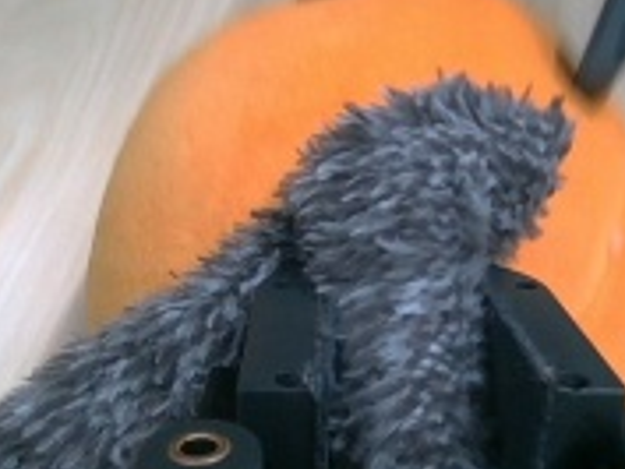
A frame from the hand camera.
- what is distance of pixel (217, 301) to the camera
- ~0.095 m
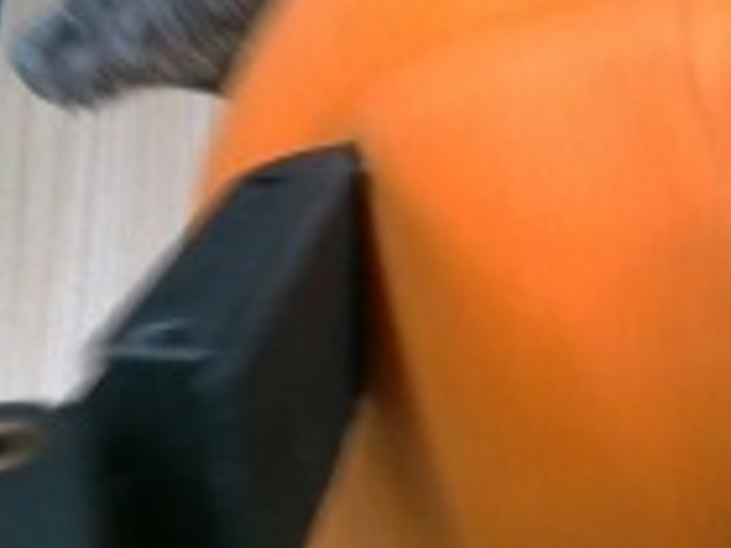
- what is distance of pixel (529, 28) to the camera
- ~0.091 m
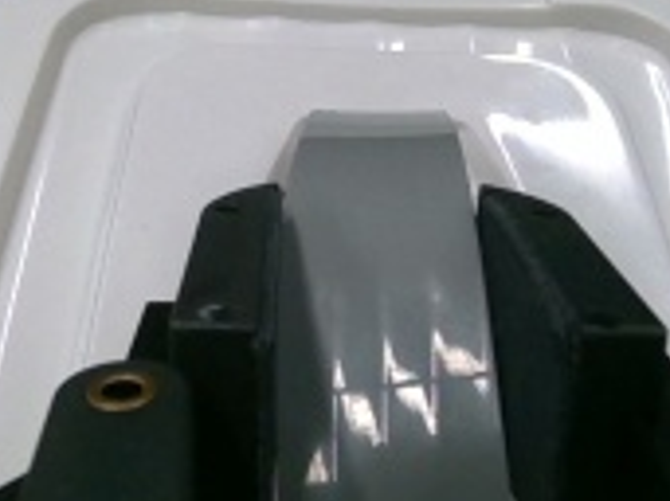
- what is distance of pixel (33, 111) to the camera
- ~0.157 m
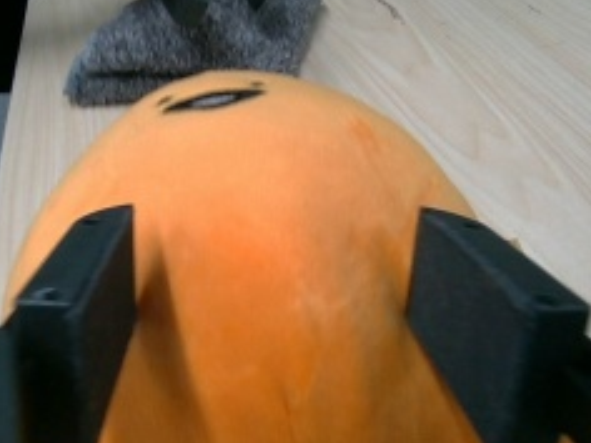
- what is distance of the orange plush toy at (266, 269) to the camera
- ~0.092 m
